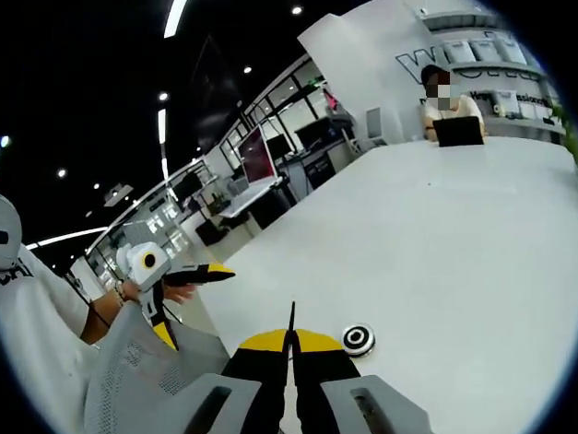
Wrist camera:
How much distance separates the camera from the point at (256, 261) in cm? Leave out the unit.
51
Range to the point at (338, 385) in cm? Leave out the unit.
4
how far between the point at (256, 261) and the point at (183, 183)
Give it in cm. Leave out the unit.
359
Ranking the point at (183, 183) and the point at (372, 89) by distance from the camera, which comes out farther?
point at (183, 183)
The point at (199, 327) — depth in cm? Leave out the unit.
155
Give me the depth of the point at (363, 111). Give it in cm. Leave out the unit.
208
